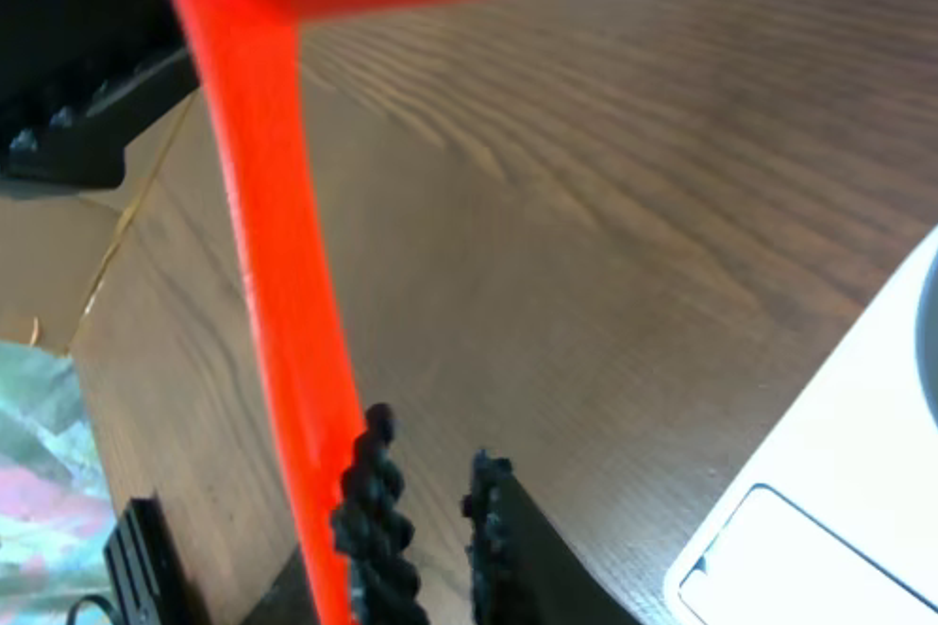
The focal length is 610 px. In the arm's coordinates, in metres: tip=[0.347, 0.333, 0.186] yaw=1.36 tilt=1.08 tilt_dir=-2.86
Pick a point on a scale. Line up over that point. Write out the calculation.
Scale: at (850, 550)
Going straight down, the gripper lands at: (737, 570)
Error right in the image: about 0.036 m
Error up in the image: about 0.006 m
Image right, in the arm's axes = (cos(yaw), sin(yaw)) = (cos(1.36), sin(1.36)) = (0.209, 0.978)
Image up, in the arm's axes = (-sin(yaw), cos(yaw)) = (-0.978, 0.209)
Move = error right * image right + error up * image up = 0.036 * (0.209, 0.978) + 0.006 * (-0.978, 0.209) = (0.002, 0.036) m
New position = tip + move = (0.347, 0.333) + (0.002, 0.036) = (0.349, 0.369) m
Length of the move = sqrt(0.002^2 + 0.036^2) = 0.036 m
Lined up before the move (within 0.02 m)? 0.036 >= 0.02, so no
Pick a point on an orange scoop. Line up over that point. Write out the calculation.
Orange scoop: at (246, 4)
Going straight down, the gripper lands at: (737, 570)
Error right in the image: about 0.023 m (as if seen from straight overhead; perspective puts the point's pixel left of the landing spot)
Error up in the image: about 0.049 m
Image right, in the arm's axes = (cos(yaw), sin(yaw)) = (cos(1.36), sin(1.36)) = (0.209, 0.978)
Image up, in the arm's axes = (-sin(yaw), cos(yaw)) = (-0.978, 0.209)
Move = error right * image right + error up * image up = 0.023 * (0.209, 0.978) + 0.049 * (-0.978, 0.209) = (-0.043, 0.033) m
New position = tip + move = (0.347, 0.333) + (-0.043, 0.033) = (0.304, 0.366) m
Length of the move = sqrt((-0.043)^2 + 0.033^2) = 0.054 m
Lined up before the move (within 0.02 m)? 0.054 >= 0.02, so no
